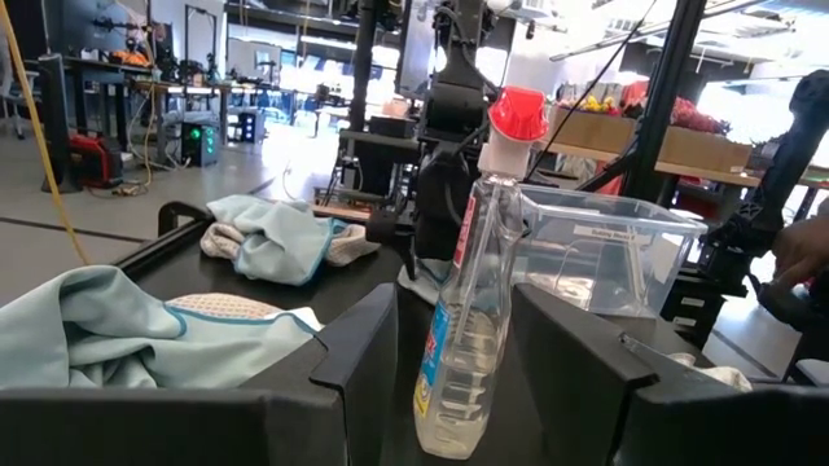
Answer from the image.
How far off is the bottle from the hand's fingertips in inches? Just the number. Answer: 6.8
